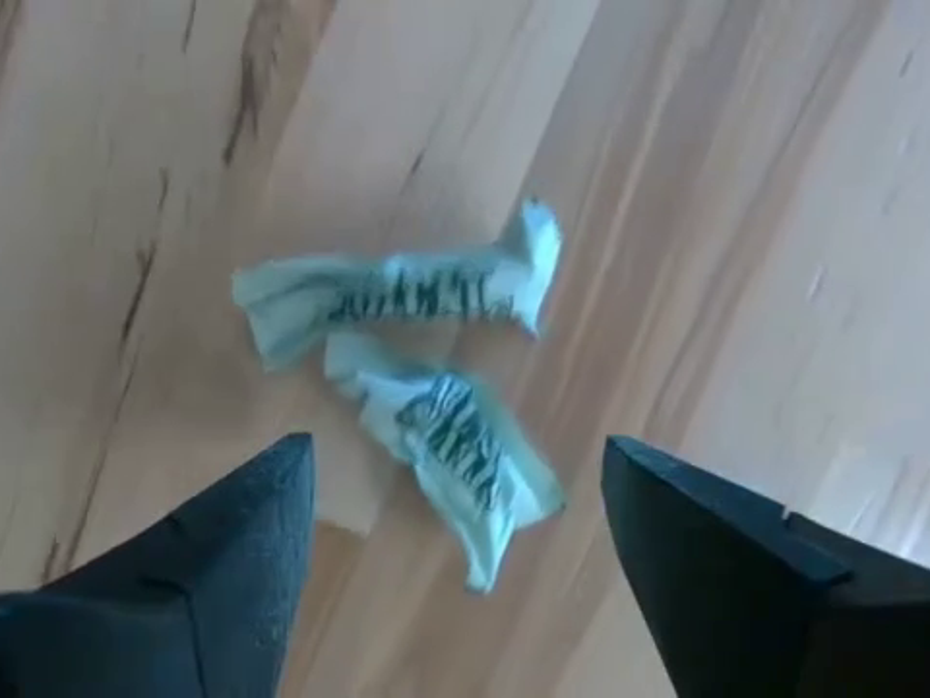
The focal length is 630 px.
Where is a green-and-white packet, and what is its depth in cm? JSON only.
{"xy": [433, 415], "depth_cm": 11.8}
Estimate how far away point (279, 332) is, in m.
0.12
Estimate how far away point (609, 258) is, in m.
0.12
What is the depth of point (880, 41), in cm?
12.7
